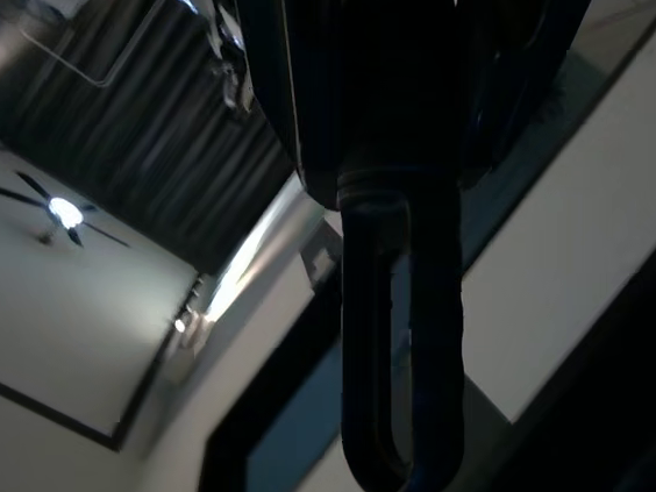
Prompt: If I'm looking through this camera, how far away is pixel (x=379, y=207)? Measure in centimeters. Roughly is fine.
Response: 7 cm.

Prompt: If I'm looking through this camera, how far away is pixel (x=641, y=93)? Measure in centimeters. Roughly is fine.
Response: 79 cm.

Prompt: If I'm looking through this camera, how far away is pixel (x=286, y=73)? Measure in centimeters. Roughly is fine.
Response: 7 cm.

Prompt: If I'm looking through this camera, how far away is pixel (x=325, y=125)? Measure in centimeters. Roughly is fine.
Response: 7 cm.

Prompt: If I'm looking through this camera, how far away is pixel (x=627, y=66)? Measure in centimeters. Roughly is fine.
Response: 85 cm.

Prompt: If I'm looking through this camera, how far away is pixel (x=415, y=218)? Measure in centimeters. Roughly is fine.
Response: 7 cm.

